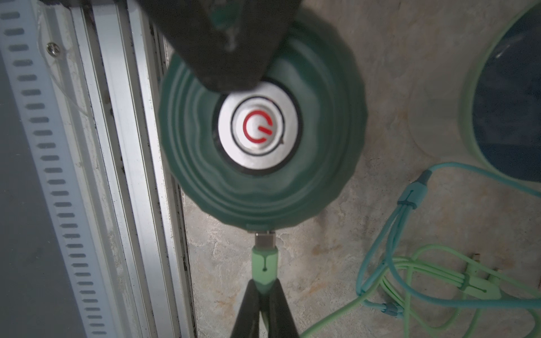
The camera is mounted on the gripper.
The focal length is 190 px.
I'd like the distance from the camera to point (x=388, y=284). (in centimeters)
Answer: 19.5 cm
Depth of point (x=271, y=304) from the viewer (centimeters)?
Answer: 7.7 cm
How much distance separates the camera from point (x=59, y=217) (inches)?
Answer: 7.9 in
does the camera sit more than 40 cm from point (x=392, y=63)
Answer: no
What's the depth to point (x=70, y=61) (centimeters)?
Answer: 16.5 cm
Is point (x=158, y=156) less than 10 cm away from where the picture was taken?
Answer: no
